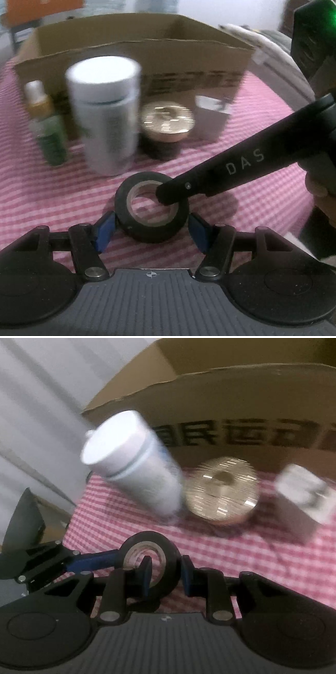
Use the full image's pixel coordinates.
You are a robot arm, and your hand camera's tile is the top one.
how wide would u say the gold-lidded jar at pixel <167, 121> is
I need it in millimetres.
approximately 47 mm
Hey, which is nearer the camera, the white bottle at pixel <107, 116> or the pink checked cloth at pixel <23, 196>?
the white bottle
